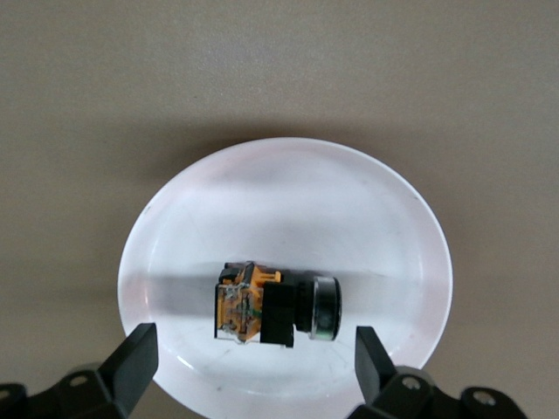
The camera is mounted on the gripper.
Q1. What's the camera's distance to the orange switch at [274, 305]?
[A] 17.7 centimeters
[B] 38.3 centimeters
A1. [A]

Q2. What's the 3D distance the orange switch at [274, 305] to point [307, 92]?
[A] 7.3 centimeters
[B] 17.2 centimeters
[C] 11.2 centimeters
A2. [C]

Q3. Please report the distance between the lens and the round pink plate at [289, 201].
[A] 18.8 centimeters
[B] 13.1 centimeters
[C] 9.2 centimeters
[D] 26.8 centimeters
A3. [A]

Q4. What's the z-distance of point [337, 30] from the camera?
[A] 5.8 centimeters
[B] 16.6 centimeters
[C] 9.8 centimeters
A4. [B]

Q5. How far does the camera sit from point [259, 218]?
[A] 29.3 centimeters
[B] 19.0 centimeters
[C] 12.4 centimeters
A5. [B]

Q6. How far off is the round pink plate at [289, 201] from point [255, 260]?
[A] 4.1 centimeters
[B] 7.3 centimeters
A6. [A]

